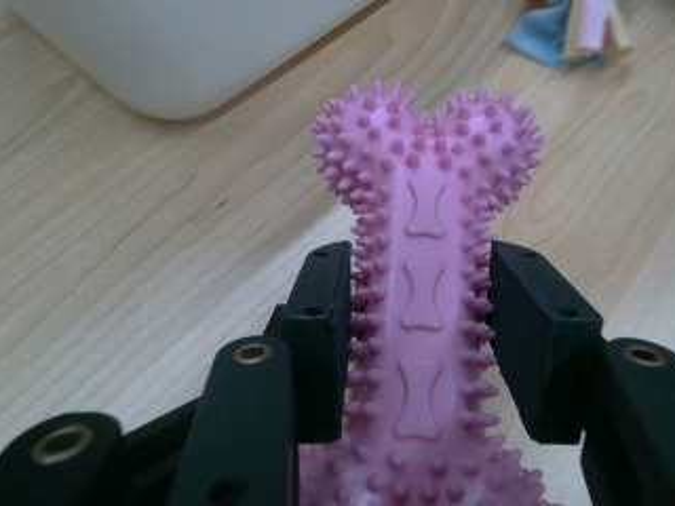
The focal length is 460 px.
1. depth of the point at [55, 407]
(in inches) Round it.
7 in
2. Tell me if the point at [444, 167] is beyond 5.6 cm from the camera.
yes
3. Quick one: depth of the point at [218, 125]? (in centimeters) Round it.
22 cm
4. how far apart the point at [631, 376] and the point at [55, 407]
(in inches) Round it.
7 in
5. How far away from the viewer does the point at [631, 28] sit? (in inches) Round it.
10 in
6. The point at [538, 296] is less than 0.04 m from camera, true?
no
